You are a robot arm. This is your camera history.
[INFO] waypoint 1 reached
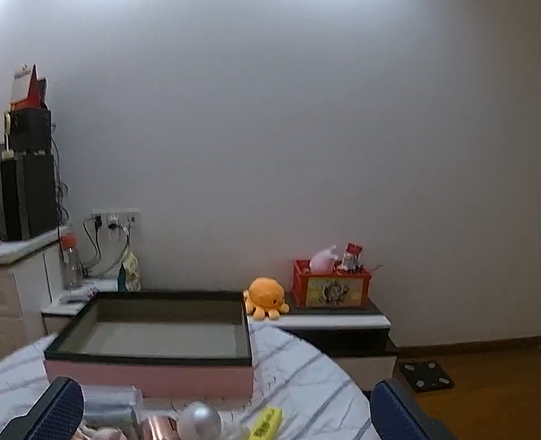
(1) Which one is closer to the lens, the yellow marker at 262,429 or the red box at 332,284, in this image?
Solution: The yellow marker
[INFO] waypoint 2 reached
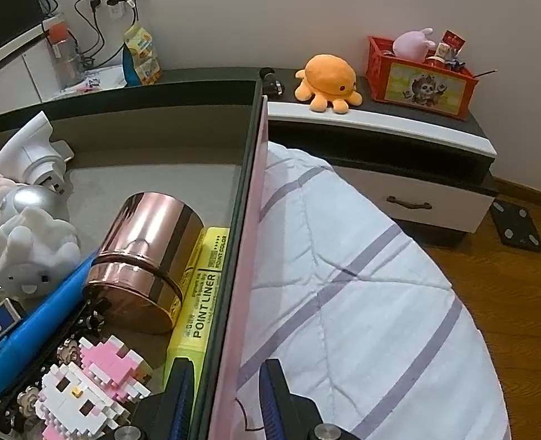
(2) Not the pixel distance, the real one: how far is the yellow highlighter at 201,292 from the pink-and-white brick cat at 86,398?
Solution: Approximately 0.2 ft
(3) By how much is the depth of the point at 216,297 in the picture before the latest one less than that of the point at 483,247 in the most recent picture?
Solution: 1.7 ft
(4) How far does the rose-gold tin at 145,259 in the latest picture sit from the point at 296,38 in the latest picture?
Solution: Approximately 3.7 ft
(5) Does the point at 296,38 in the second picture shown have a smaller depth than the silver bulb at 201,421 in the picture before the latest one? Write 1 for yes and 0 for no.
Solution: 0
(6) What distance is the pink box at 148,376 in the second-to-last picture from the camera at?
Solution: Approximately 1.2 ft
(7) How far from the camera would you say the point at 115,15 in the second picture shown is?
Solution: Approximately 3.3 ft
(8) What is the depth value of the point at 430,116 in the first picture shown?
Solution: Approximately 5.3 ft
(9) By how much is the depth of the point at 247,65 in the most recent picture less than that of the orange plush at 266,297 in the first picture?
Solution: 0.6 ft
